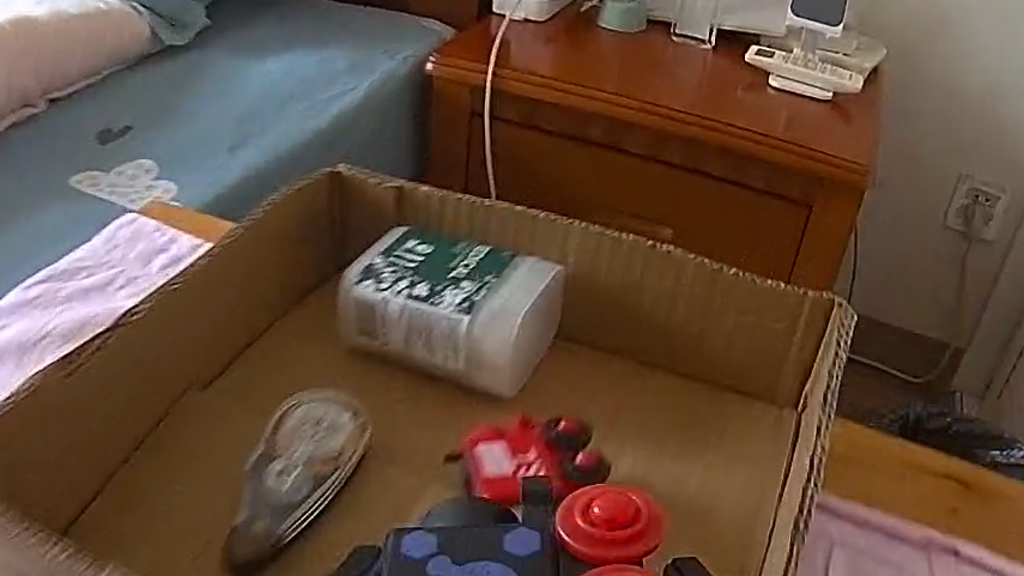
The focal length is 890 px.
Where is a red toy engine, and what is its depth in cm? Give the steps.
Pixel: (501, 454)
Edge pixels: (464, 470), (595, 449)
Apparent size = √((595 − 464)² + (470 − 449)²) = 133 px
Physical size ≈ 4.7 cm
Distance from the camera = focal length × physical size / apparent size = 890 × 4.7 / 133 = 31.5 cm
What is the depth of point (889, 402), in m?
1.313
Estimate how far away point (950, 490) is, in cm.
38.2
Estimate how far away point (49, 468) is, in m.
0.286
